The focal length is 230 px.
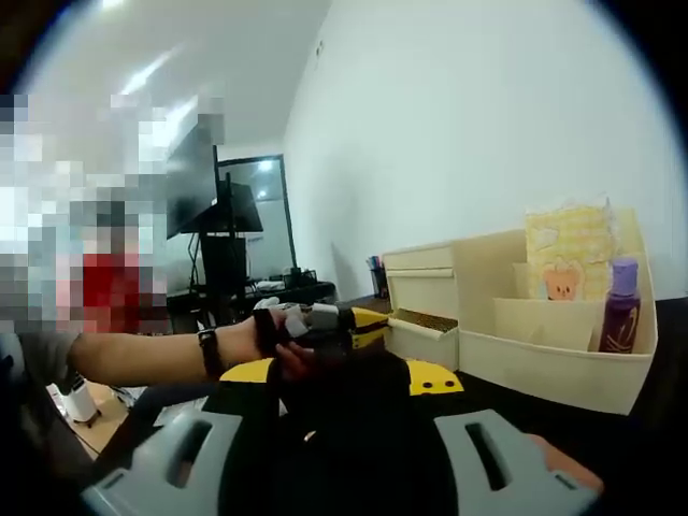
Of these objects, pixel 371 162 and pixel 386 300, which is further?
pixel 371 162

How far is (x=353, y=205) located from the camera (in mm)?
1033

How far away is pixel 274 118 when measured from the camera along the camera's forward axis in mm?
1923

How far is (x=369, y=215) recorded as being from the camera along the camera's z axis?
911 mm

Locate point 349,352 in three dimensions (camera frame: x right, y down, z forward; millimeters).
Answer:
(9, 128, 290)

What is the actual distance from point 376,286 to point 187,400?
63.2 centimetres

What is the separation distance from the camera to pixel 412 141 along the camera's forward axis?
590 mm

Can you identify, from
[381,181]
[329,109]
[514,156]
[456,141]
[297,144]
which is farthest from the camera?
[297,144]

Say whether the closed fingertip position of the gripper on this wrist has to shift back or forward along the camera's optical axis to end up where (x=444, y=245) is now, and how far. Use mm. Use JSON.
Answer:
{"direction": "forward", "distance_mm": 90}

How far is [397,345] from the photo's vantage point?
0.287 m

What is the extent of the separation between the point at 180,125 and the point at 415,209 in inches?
90.00

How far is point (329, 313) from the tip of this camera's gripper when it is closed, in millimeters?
150

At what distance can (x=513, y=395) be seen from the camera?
0.436 feet

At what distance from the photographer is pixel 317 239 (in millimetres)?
1640

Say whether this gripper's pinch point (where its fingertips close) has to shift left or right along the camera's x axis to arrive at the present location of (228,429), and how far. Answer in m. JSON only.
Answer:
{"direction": "left", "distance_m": 0.046}

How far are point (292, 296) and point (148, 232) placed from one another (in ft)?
6.990

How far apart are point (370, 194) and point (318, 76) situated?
3.227ft

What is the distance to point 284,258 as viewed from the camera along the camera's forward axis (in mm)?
2540

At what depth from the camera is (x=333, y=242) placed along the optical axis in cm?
134.3

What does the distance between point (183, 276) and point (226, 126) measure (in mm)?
1707

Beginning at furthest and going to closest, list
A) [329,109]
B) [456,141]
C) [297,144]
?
1. [297,144]
2. [329,109]
3. [456,141]

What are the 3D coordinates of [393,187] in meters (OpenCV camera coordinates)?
(0.171, -0.235, 0.723)

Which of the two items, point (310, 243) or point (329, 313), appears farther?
point (310, 243)

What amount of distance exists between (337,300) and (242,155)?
212.9 centimetres

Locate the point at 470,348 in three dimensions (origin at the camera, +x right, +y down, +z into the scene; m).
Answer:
(0.132, 0.095, 0.195)

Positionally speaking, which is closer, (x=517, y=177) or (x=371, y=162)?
(x=517, y=177)

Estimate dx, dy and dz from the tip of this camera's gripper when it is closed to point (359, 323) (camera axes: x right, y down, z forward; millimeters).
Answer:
(10, 28, 154)
